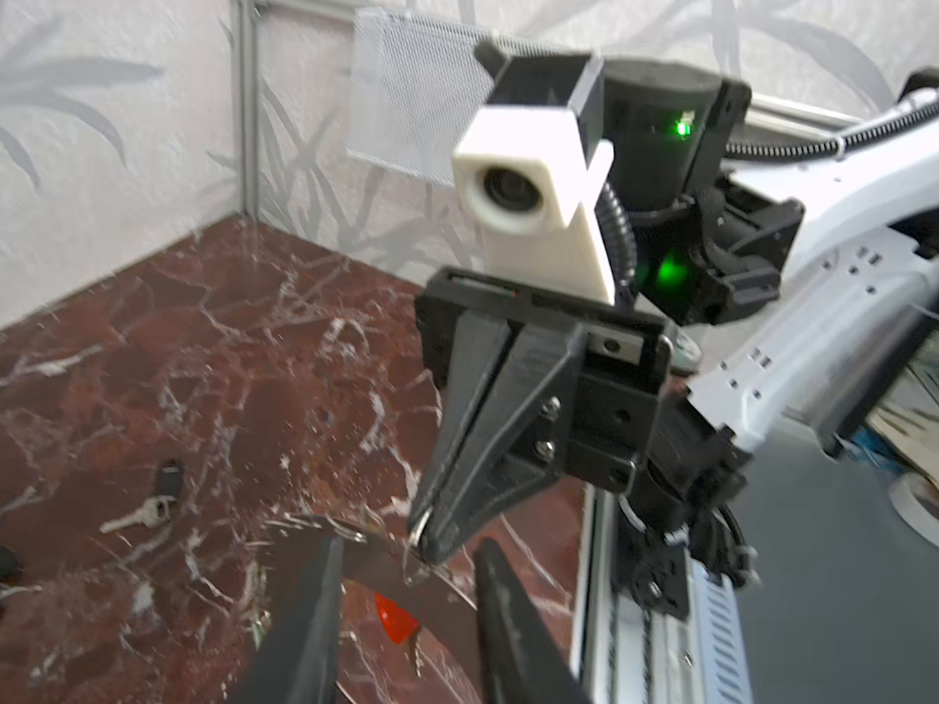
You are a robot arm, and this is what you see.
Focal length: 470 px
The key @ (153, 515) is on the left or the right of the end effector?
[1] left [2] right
1
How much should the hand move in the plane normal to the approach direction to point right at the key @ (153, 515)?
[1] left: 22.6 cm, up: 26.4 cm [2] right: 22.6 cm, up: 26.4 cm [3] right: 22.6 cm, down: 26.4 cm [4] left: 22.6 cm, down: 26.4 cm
4
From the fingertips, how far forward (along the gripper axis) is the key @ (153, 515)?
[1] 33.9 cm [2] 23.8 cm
2
